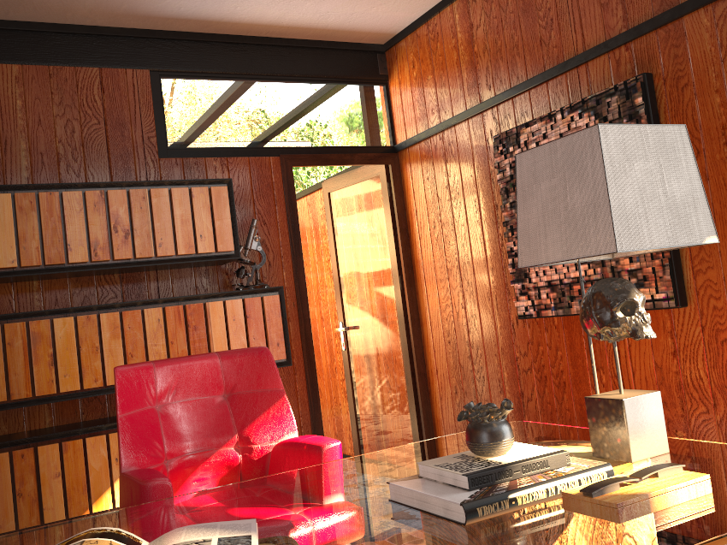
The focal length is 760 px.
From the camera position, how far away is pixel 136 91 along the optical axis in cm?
377

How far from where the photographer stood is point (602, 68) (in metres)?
3.02

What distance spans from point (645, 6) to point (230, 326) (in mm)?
2209

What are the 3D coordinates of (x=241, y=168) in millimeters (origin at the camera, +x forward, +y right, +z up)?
(3985, -643, 550)

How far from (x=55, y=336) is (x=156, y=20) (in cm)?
162

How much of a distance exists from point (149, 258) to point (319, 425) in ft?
4.24

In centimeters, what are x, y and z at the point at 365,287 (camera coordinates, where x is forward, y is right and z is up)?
(471, 1, -9)

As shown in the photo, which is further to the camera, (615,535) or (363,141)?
(363,141)

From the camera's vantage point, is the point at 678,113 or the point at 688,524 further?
the point at 678,113

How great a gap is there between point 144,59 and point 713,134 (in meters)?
2.67

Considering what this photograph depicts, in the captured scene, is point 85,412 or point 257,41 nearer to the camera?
point 85,412

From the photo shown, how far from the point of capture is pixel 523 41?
3412 mm

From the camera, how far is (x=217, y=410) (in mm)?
2709

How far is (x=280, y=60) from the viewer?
415 centimetres

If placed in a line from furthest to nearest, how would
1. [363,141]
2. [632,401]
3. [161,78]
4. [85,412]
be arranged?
[363,141]
[161,78]
[85,412]
[632,401]

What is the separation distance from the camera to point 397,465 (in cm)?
195

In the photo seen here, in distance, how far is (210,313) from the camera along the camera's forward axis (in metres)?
3.51

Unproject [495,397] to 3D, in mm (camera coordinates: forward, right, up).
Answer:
(3825, 663, -626)

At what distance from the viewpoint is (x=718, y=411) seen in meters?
2.69

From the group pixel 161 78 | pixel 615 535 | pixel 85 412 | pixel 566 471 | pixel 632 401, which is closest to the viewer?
pixel 615 535

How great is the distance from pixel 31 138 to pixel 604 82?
256cm

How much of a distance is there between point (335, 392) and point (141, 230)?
246 cm

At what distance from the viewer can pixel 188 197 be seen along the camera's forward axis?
3513mm
